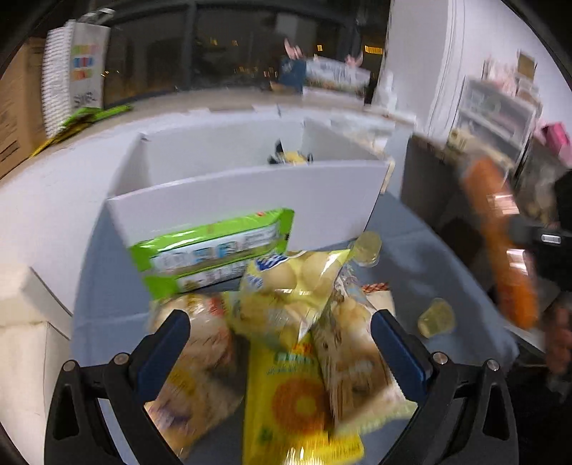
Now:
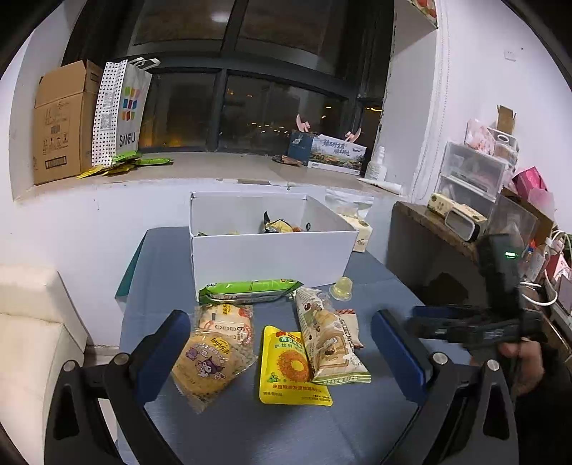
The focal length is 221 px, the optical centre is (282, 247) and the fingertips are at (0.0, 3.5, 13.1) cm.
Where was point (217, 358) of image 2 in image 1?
[178, 402]
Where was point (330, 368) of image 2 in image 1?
[362, 413]
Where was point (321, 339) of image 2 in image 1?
[345, 357]
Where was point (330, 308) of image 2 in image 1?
[355, 293]
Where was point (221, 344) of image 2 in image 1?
[182, 378]
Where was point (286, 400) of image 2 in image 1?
out of view
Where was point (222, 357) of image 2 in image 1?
[186, 401]
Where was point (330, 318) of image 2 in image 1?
[358, 317]
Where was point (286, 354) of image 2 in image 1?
[287, 387]
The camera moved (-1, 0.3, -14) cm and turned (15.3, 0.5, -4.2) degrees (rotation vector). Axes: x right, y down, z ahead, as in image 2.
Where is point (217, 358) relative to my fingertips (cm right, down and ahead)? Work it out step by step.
Match in image 1: (178, 402)
Lens distortion: too large to triangulate
Estimated depth ≈ 22.3 cm
Right of the camera ≈ -7.4 cm
Down from the camera ≈ 12.7 cm
Offset = (right, down, depth) - fingertips = (-7.4, 12.7, 22.3) - (0.0, 3.5, 13.1) = (-7.4, 9.2, 9.2) cm
Would closing now pinch that exact spot? no
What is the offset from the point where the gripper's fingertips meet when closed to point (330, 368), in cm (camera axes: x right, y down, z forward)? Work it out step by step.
Match in image 1: (362, 413)
Lens distortion: too large to triangulate
Estimated depth ≈ 20.9 cm
Right of the camera ≈ 5.3 cm
Down from the camera ≈ 13.1 cm
Offset = (right, down, depth) - fingertips = (5.3, 13.1, 20.9) - (0.0, 3.5, 13.1) = (5.3, 9.6, 7.8) cm
Would closing now pinch that exact spot? no
